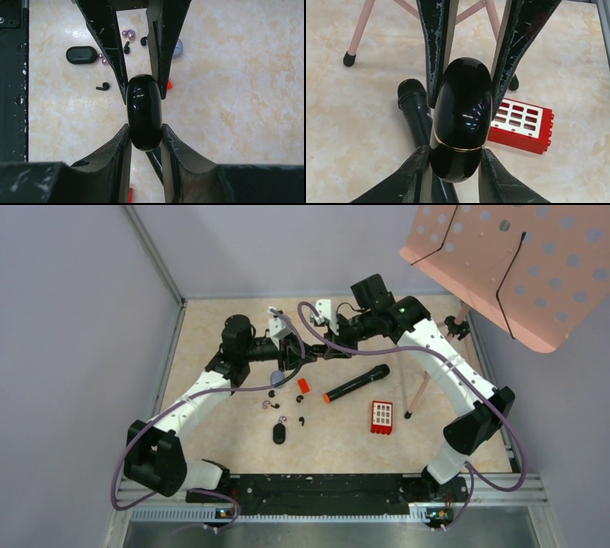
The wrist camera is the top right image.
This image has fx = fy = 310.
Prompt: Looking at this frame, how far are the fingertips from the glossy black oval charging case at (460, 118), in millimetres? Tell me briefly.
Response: Straight-line range from the fingertips to the glossy black oval charging case at (460, 118): 40 mm.

